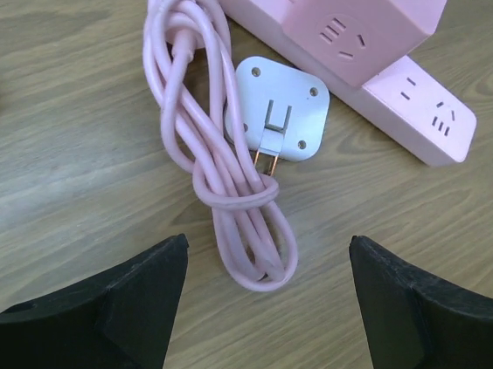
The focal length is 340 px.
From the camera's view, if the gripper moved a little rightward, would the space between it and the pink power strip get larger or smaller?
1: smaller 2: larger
1
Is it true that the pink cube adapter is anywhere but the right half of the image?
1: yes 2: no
2
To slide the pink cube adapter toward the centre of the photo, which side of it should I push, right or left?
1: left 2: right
2
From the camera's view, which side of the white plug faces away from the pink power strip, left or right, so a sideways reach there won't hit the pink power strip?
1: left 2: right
1
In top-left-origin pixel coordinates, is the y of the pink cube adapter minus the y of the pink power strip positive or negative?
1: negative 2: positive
1
